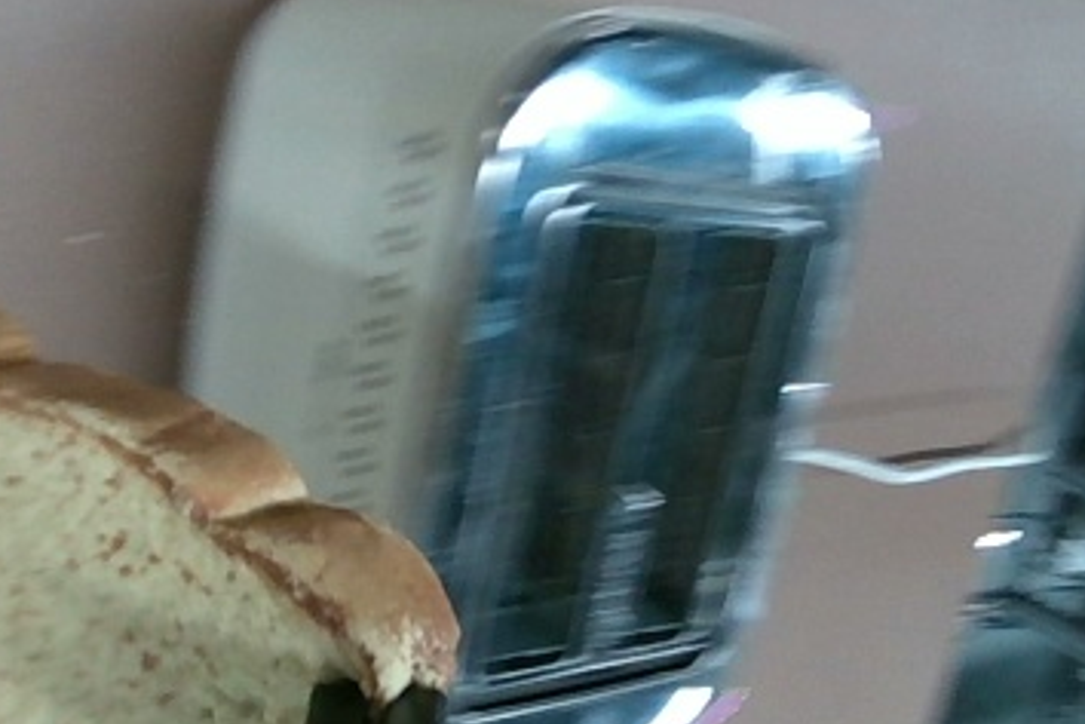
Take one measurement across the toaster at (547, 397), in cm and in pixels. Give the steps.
Actual size: about 21.1 cm
Edge pixels: (195, 318), (778, 450)
Size in the image = sqrt((778 - 195)^2 + (450 - 318)^2) = 598 px
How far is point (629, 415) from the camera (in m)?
0.35
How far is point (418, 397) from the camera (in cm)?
31.6
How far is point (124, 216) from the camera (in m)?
0.43
